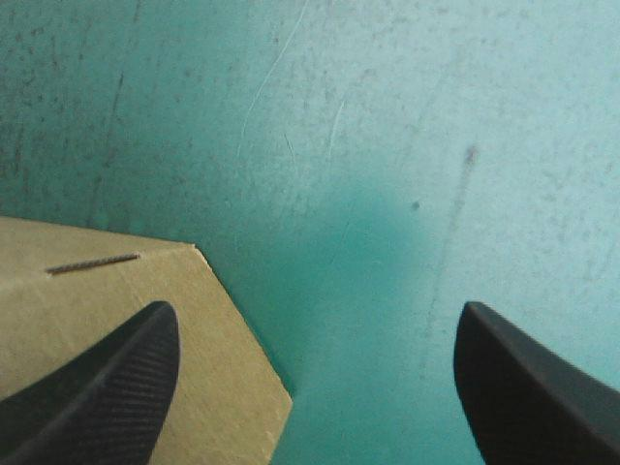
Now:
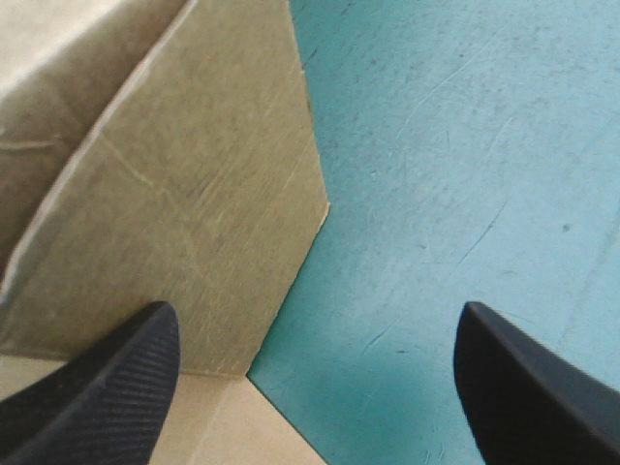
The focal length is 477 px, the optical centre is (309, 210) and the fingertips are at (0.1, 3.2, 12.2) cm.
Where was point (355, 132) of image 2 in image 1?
[195, 160]
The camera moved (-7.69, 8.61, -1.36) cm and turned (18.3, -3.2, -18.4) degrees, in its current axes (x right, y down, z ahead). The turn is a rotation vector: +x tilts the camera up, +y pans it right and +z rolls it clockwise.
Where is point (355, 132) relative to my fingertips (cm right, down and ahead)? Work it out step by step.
Same point in image 1: (195, 160)
Lens distortion: small
Corrected for the turn = (195, 160) rotated by (-18.3, 3.2, 18.4) degrees = (219, 282)
Disparity in y = 282 - 132 = 150 px
Pixels from centre = 282 - 210 = 72 px
Depth = (focal length * move down - pixels from centre * move ahead) / disparity = (477 * 8.61 - 72 * (-1.36)) / 150 = (4106.97 - (-97.92)) / 150 = 4204.89 / 150 = 28.0 cm
Right of the camera = (x - centre x) * depth / focal length = (355 - 309) * 28.0 / 477 = 2.7 cm
Down from the camera = (y - centre y) * depth / focal length = (132 - 210) * 28.0 / 477 = -4.6 cm
Offset = (right, down, depth) - fingertips = (2.7, -4.6, 28.0) - (0.1, 3.2, 12.2) = (2.6, -7.8, 15.8) cm
Is that point where the fingertips would close? no
